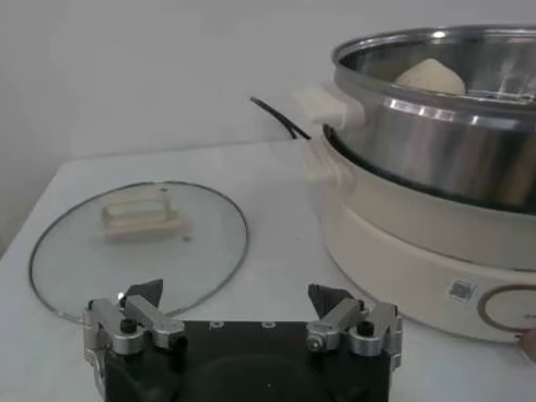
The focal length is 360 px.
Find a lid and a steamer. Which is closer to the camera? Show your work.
Lid: at (140, 246), depth ≈ 44.4 cm
Steamer: at (456, 175), depth ≈ 24.7 cm
Compare the depths: 24.7 < 44.4
Closer to the camera: steamer
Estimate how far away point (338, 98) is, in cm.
30.1
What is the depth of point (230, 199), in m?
0.52
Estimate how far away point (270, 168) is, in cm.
58.7
